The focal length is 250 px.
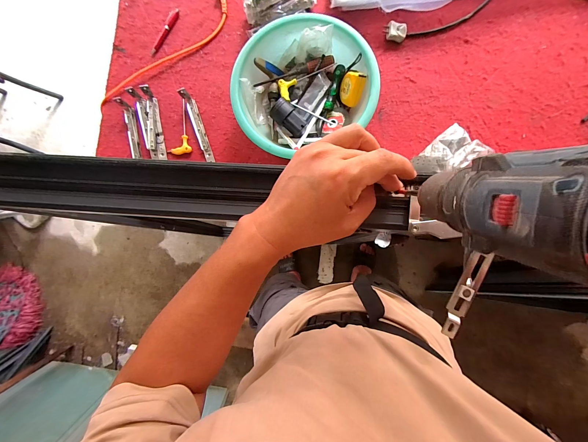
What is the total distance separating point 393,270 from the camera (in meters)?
1.42

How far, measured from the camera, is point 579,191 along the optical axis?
0.297 ft

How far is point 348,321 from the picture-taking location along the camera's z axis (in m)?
0.36

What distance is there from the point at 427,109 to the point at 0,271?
238.6 cm

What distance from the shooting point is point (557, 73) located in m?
0.62

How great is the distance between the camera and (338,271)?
144.0cm

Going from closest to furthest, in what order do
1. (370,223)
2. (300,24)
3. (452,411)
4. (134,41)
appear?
(452,411), (370,223), (300,24), (134,41)

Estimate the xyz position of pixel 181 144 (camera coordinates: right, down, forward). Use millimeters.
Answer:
(-300, -204, 673)

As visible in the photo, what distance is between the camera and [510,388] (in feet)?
4.56

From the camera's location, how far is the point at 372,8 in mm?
621

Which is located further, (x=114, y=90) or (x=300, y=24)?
(x=114, y=90)

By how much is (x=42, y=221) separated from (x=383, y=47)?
2.13 m

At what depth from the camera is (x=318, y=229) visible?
0.773 ft

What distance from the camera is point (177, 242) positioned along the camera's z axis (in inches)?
59.99

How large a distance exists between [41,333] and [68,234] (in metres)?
0.66

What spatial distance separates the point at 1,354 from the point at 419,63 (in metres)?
2.45

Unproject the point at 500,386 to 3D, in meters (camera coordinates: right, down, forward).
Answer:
(1.148, 0.920, 1.403)

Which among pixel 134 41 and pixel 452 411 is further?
pixel 134 41

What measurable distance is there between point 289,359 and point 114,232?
1638 mm

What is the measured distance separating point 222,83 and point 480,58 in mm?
661

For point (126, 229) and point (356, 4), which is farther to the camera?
point (126, 229)

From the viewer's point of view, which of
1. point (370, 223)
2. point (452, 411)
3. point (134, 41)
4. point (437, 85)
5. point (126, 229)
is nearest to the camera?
point (452, 411)

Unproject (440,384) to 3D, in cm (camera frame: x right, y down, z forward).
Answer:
(14.6, 16.3, 25.2)
